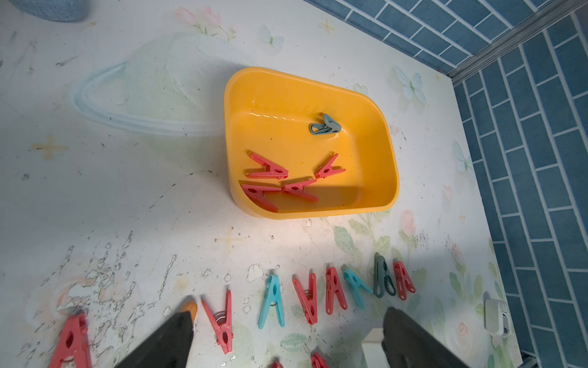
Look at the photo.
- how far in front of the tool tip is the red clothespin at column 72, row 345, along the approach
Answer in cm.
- 3.4 centimeters
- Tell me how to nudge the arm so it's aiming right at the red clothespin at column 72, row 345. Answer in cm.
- left: 17.4 centimeters, then down: 8.7 centimeters
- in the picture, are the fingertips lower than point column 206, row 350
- no
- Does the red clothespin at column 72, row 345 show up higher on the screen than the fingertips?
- no
